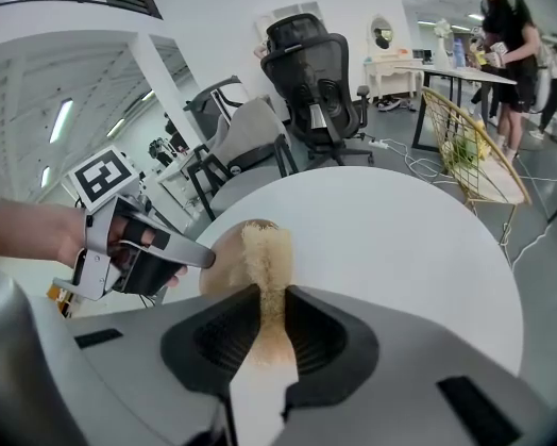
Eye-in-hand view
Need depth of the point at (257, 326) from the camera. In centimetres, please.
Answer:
10.8 centimetres
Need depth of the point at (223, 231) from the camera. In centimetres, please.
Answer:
30.3 centimetres
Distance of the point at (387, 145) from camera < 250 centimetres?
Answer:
yes
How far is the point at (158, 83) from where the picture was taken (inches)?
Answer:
54.0 inches
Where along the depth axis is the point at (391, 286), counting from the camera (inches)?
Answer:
5.9 inches
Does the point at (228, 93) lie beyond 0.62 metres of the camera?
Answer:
yes
